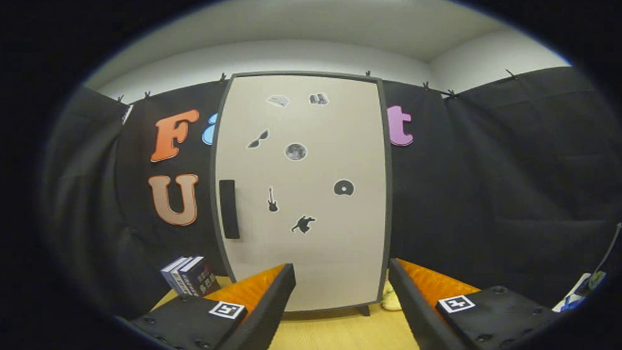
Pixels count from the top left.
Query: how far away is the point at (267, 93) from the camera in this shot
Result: 318 millimetres.
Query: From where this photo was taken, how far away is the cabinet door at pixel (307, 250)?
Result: 306 millimetres.
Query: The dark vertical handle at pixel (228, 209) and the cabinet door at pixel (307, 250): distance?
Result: 143 millimetres.
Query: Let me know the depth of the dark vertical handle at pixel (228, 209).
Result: 288 millimetres.
